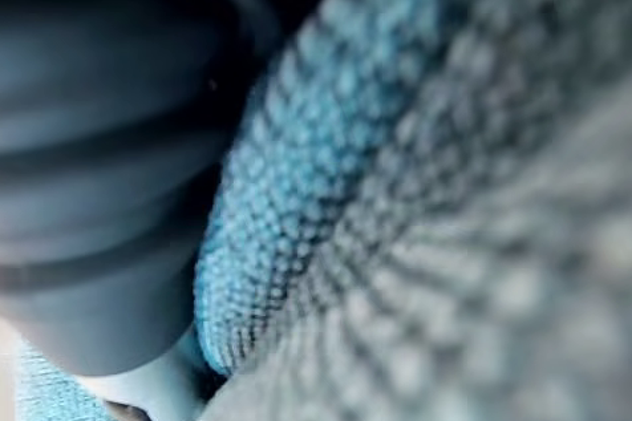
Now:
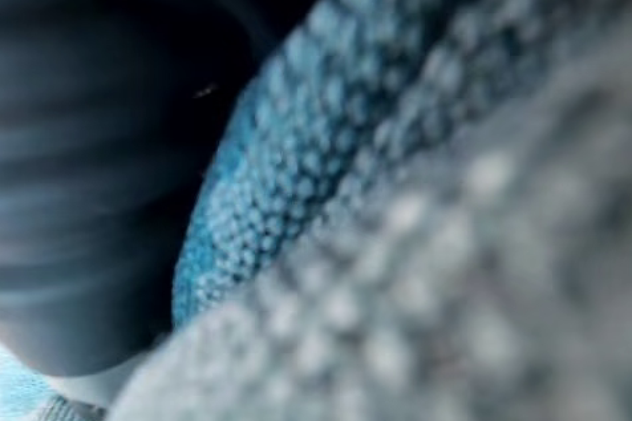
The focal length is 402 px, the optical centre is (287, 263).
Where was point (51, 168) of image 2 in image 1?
on the gripper
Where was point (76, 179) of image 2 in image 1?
on the gripper
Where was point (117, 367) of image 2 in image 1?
on the gripper
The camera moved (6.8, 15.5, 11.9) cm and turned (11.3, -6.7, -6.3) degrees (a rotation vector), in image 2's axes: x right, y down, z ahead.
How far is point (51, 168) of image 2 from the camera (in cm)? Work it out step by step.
Same point in image 1: it moves with the camera, so can't triangulate
Depth ≈ 5.8 cm
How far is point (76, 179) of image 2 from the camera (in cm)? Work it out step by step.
Same point in image 1: it moves with the camera, so can't triangulate
Depth ≈ 6.0 cm
